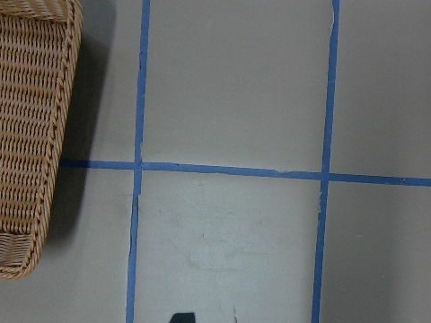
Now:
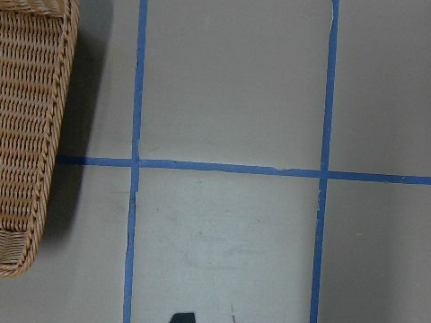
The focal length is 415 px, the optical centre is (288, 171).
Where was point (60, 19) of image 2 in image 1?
[64, 24]
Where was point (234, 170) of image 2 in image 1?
[236, 172]
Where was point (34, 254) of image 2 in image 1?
[38, 256]
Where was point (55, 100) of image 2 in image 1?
[58, 103]
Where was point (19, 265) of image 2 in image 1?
[23, 267]
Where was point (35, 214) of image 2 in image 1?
[39, 217]
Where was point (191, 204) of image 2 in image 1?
[193, 206]
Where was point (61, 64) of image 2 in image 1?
[65, 68]
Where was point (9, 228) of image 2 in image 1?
[13, 231]
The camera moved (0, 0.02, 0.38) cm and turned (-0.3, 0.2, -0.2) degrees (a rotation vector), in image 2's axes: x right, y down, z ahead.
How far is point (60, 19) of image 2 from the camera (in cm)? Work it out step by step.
In image 1: (64, 24)
Lens distortion: small
Corrected for the turn = (64, 24) rotated by (0.3, -0.2, 0.2) degrees = (62, 20)
Parallax in x = 62 − 60 = 2 px, too small to triangulate
Depth ≈ 52.2 cm
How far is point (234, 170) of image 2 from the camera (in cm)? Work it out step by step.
In image 1: (236, 172)
Lens distortion: small
Corrected for the turn = (236, 172) rotated by (0.3, -0.2, 0.2) degrees = (235, 170)
Parallax in x = 235 − 234 = 1 px, too small to triangulate
Depth ≈ 53.3 cm
